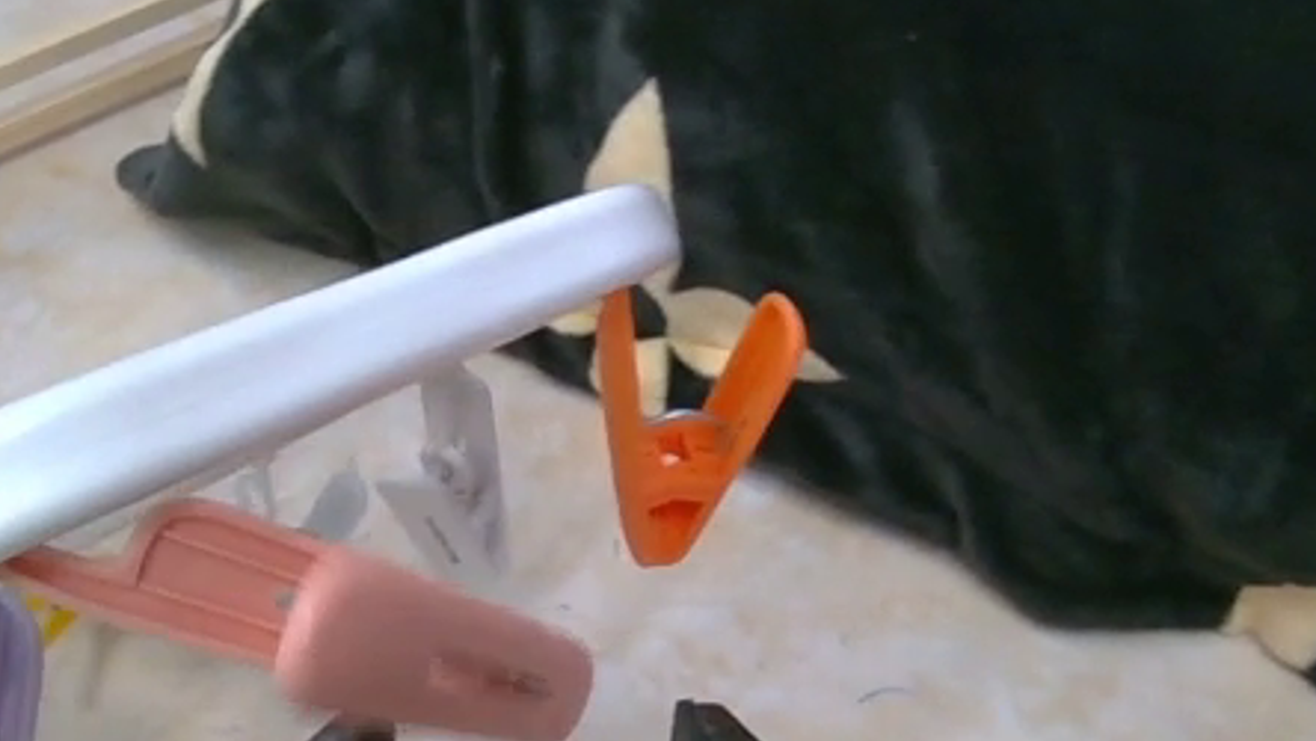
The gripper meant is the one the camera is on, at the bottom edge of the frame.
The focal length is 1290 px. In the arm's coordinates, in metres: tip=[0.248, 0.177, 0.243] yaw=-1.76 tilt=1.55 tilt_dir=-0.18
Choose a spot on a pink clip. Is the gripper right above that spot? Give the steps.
Pink clip: pixel (392, 650)
Where the gripper would land: (539, 724)
Error right in the image ≈ -0.014 m
Error up in the image ≈ -0.004 m
Image right, in the arm's axes = (cos(yaw), sin(yaw)) = (cos(-1.76), sin(-1.76)) = (-0.188, -0.982)
Image up, in the arm's axes = (-sin(yaw), cos(yaw)) = (0.982, -0.188)
Move = error right × image right + error up × image up = -0.014 × (-0.188, -0.982) + (-0.004) × (0.982, -0.188) = (-0.001, 0.014) m
New position = tip + move = (0.248, 0.177) + (-0.001, 0.014) = (0.247, 0.191) m
Length of the move = √((-0.001)² + 0.014²) = 0.014 m
Lined up (within 0.02 m)? 0.014 < 0.02, so yes
